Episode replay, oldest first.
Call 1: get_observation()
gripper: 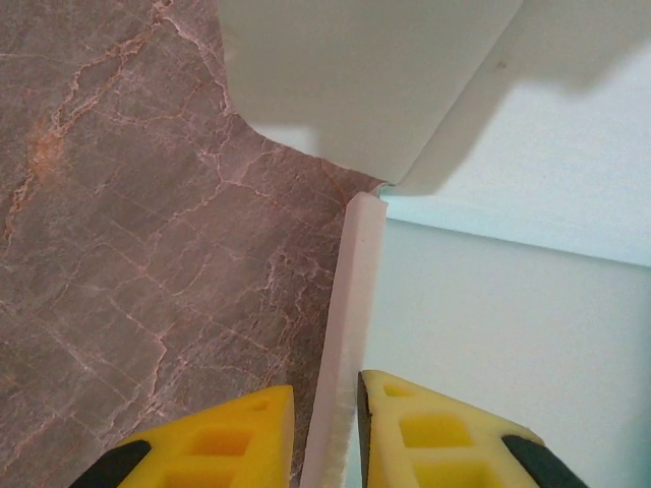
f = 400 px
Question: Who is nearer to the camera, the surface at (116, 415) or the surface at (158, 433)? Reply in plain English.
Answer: Comparing the surface at (116, 415) with the surface at (158, 433), the nearer to the camera is the surface at (158, 433).

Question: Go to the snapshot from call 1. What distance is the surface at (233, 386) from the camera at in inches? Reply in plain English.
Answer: The surface at (233, 386) lies at roughly 5.3in from the camera.

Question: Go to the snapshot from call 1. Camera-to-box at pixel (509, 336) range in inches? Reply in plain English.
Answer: The box at pixel (509, 336) appears at a camera distance of 5.2in.

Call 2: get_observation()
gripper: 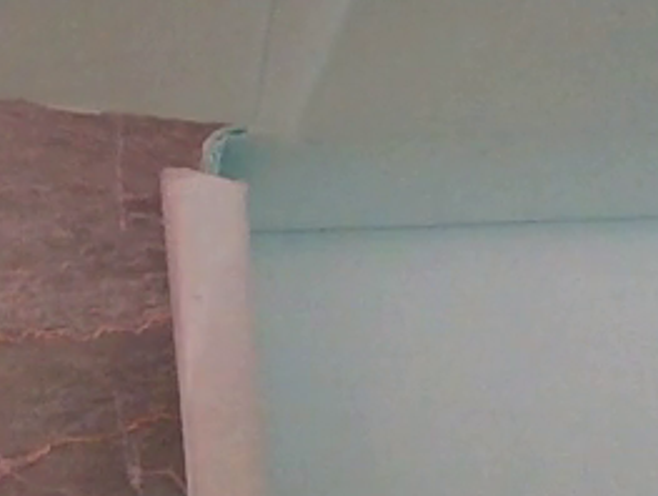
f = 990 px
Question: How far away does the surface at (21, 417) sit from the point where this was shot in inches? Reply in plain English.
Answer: The camera sees the surface at (21, 417) at a depth of 4.8in.

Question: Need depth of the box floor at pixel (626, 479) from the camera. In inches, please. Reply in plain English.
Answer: Looking through the camera, the box floor at pixel (626, 479) is about 5.2in away.

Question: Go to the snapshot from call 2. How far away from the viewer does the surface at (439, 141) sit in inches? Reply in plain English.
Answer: From where the picture was taken, the surface at (439, 141) is about 5.3in away.

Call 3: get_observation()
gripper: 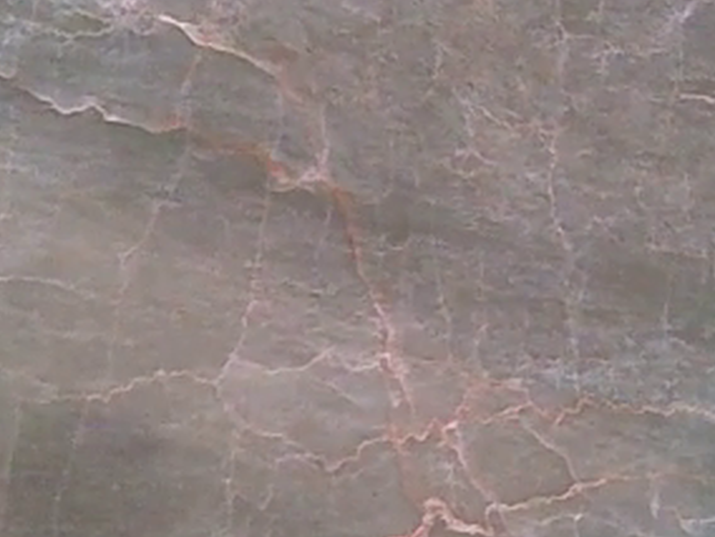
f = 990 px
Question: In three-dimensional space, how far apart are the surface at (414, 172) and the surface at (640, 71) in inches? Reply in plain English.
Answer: In the real scene, the surface at (414, 172) and the surface at (640, 71) are separated by 2.2in, point to point.

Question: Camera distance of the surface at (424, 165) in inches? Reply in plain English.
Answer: The surface at (424, 165) has a depth from the camera of 7.6in.

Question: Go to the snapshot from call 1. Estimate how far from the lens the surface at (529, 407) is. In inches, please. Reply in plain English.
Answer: The surface at (529, 407) has a depth from the camera of 5.2in.

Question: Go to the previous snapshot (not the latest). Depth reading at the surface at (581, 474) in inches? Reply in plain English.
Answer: From where the picture was taken, the surface at (581, 474) is about 5.2in away.

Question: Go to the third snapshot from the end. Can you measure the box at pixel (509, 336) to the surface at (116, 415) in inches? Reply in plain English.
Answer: The actual distance between the box at pixel (509, 336) and the surface at (116, 415) is close to 5.2in.

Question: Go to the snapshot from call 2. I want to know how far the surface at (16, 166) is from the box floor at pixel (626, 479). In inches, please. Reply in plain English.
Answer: Straight-line distance, the surface at (16, 166) to the box floor at pixel (626, 479): 3.6in.

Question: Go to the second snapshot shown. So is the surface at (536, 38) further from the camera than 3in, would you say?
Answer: Yes.

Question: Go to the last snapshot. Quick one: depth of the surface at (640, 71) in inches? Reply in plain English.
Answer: Relative to the camera, the surface at (640, 71) sits at a depth of 8.3in.

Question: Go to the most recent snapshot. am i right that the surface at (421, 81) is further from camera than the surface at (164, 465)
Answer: Yes.

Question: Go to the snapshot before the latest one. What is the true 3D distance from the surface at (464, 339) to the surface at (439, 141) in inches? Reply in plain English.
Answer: The vector from the surface at (464, 339) to the surface at (439, 141) has a length of 1.0in.

